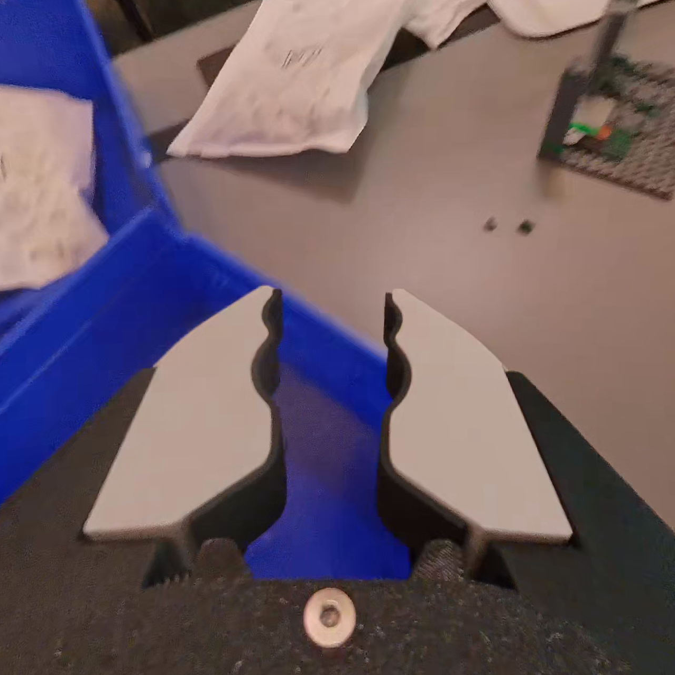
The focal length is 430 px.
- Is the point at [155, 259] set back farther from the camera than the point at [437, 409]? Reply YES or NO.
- YES
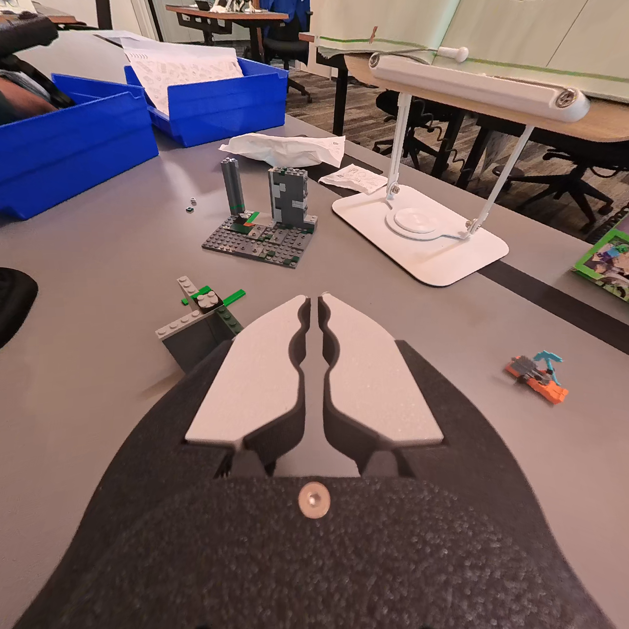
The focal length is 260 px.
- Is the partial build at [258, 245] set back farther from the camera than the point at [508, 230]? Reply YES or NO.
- NO
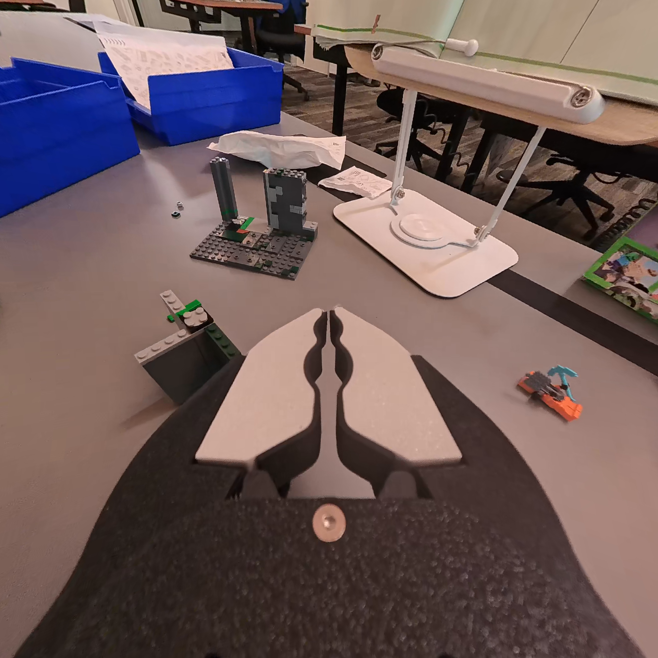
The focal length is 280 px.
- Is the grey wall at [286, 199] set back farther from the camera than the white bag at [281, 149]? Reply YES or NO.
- NO
